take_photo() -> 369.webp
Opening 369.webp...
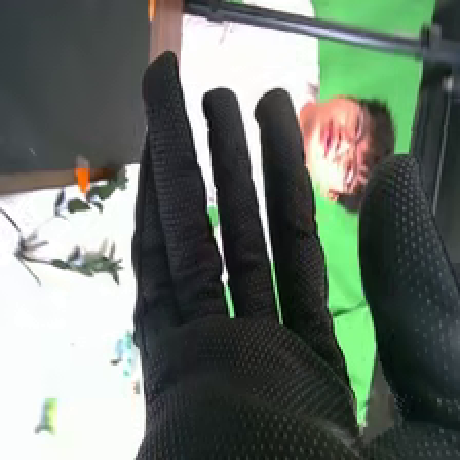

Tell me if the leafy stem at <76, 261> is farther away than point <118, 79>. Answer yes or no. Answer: no
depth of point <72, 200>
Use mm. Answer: 193 millimeters
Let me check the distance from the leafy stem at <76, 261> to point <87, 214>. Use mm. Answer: 25 millimeters
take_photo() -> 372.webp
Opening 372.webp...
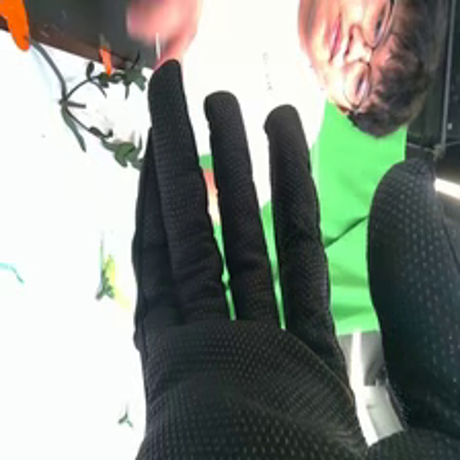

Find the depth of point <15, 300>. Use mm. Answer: 127 millimeters
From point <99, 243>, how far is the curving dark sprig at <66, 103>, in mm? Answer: 64 millimeters
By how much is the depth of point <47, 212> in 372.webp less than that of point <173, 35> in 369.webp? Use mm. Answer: 270 millimeters
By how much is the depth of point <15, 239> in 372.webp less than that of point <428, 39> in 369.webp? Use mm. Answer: 246 millimeters
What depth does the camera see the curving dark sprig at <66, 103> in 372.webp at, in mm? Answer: 160 millimeters
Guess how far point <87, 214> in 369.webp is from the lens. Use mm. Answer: 210 millimeters
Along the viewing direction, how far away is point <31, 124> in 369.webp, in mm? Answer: 155 millimeters
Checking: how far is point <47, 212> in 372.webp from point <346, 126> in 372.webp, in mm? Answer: 1290 millimeters
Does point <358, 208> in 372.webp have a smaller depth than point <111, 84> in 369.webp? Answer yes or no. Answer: no
